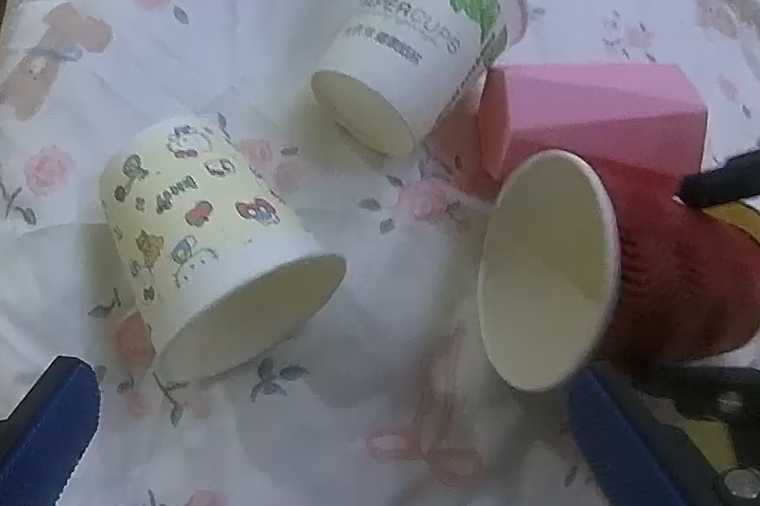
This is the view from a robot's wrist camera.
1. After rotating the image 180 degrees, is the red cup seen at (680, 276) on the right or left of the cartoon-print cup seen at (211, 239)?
Left.
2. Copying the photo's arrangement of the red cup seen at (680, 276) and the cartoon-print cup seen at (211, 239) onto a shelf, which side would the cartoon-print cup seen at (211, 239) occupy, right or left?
Left.
